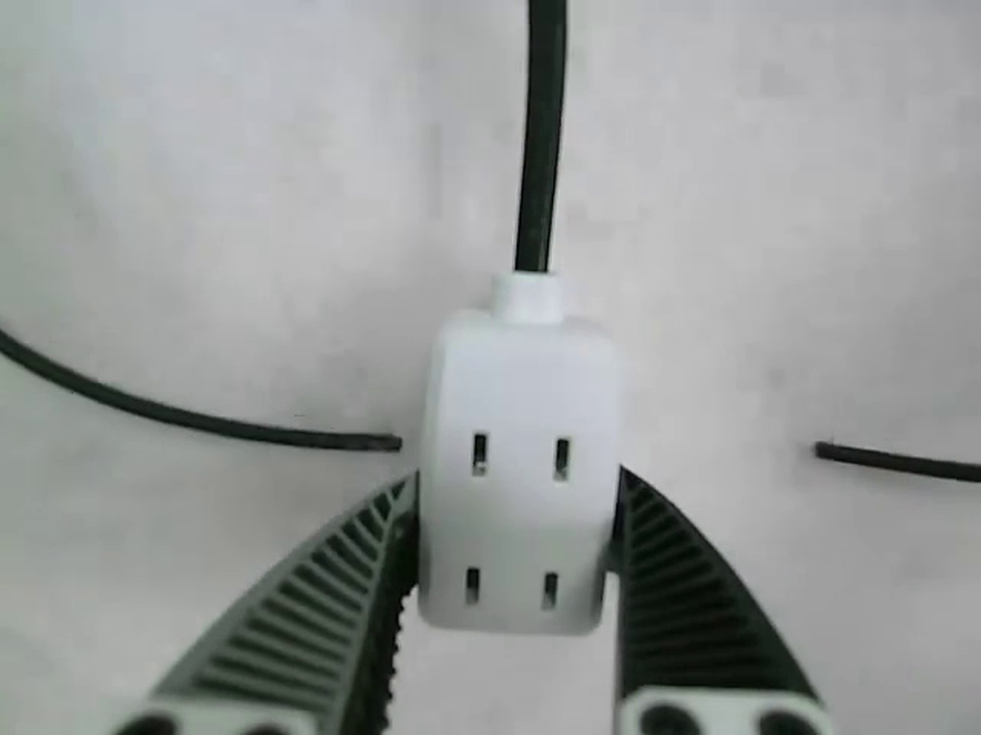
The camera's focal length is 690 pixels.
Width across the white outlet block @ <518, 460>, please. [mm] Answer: 30 mm wide.
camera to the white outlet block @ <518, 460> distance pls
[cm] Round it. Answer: The depth is 10 cm.
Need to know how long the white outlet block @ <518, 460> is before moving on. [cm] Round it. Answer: 6 cm, roughly.
